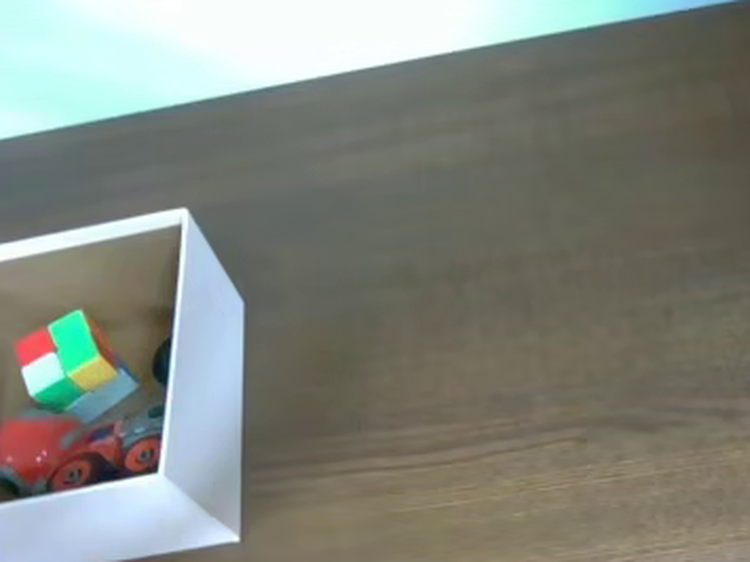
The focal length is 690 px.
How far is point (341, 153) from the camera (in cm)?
59.9
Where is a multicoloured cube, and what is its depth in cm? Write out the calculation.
Location: (79, 379)
Opposite edges: (41, 329), (99, 413)
Apparent size = √((99 - 41)² + (413 - 329)²) = 102 px
Actual size ≈ 6.8 cm
Distance = focal length × actual size / apparent size = 690 × 6.8 / 102 = 46.0 cm
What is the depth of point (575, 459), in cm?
42.1
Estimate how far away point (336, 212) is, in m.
0.56
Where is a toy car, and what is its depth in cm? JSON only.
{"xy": [55, 455], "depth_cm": 41.4}
